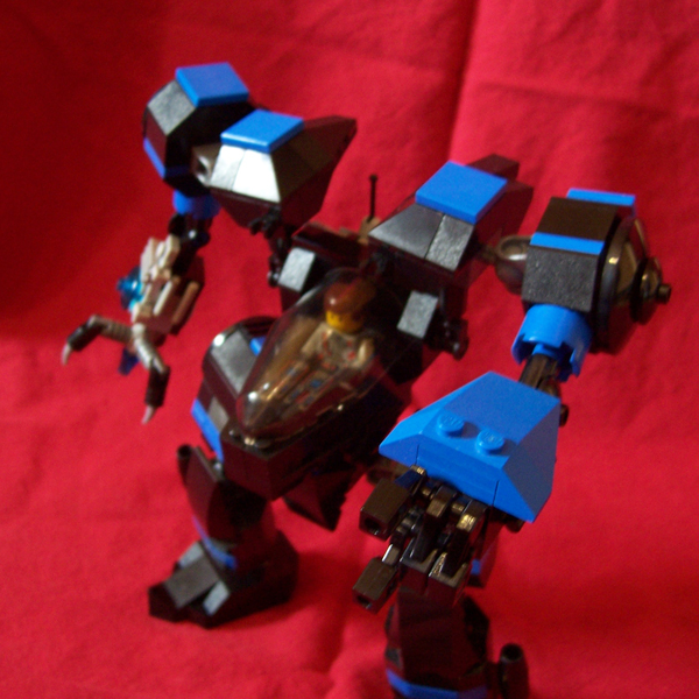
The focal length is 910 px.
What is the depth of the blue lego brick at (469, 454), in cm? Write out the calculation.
Endpoints: (392, 430), (547, 500)
Real size: about 3.3 cm
Size in the image = sqrt((547 - 392)^2 + (500 - 430)^2) = 170 px
Distance from the camera = focal length * real size / size in the image = 910 * 3.3 / 170 = 17.7 cm
